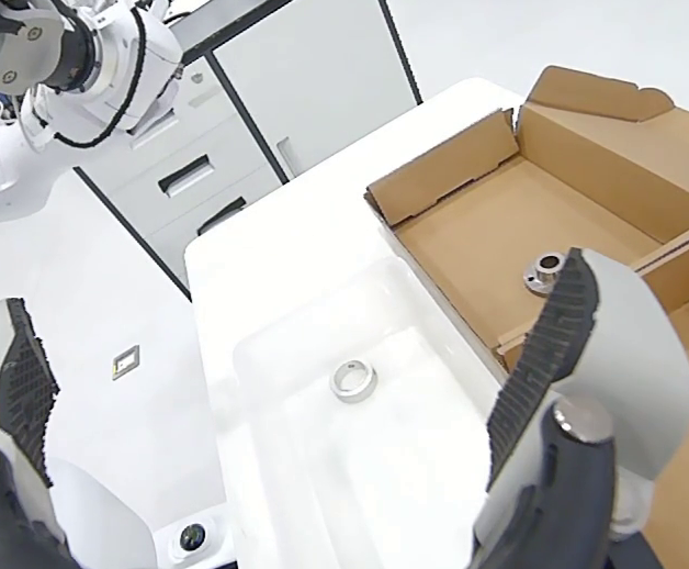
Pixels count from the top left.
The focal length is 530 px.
How much is the distance from the spot at pixel (169, 302) to the spot at pixel (165, 382)? Use centimetres. Digits only. -> 38.7
Where along the depth axis is the spot at pixel (459, 354), counting from the camera? Use centimetres. Digits only. -> 53.7
Please tell me the depth of the spot at pixel (260, 237) as seen from the camera. Use centimetres. Digits only. -> 83.0
Does the spot at pixel (527, 181) or the spot at pixel (124, 376) sit farther from the camera? -> spot at pixel (124, 376)
Which of the spot at pixel (169, 302) and the spot at pixel (232, 369) is at the greater distance from the camera? -> spot at pixel (169, 302)
I want to know how far the spot at pixel (165, 382) is from the camera. Use centimetres. Digits only. -> 164.5
Next, the distance between the spot at pixel (124, 376) and the spot at pixel (527, 181). Use centimetres. Digits only. -> 153.2
